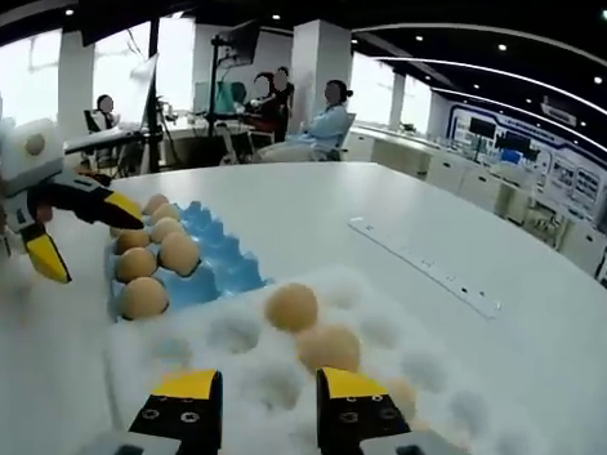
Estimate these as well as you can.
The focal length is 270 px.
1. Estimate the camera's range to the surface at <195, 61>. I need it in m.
~3.67m.
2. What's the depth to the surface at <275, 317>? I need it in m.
~0.20m.
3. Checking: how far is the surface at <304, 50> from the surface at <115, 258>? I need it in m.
~4.61m.
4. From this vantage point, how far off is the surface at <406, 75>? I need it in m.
~5.70m.
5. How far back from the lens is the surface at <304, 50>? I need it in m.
~3.78m.
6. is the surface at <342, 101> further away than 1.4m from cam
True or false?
True.
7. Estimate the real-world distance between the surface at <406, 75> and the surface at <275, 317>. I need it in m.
~7.25m.
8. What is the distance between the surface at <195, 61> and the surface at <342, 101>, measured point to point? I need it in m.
~3.07m.
